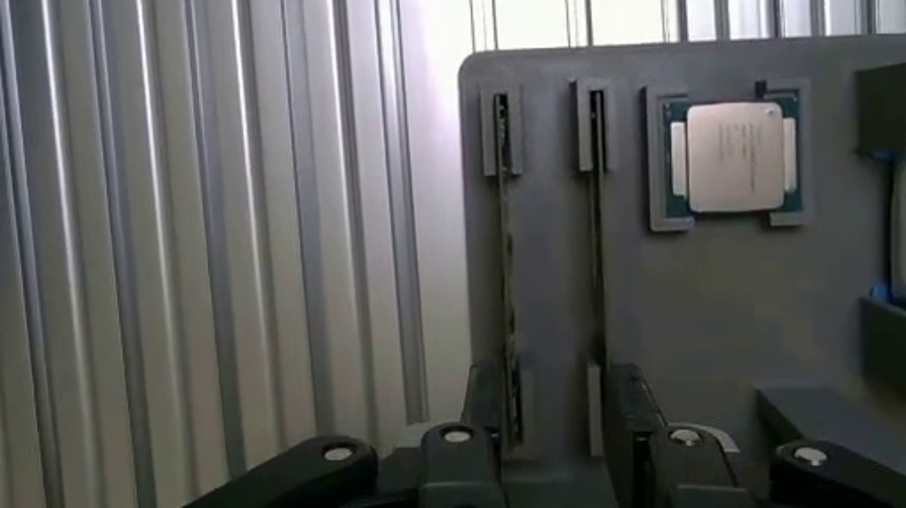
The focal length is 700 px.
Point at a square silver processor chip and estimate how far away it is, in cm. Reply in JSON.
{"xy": [738, 158], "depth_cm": 27.1}
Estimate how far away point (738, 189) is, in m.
0.271
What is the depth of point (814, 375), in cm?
28.8
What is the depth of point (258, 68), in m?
0.292
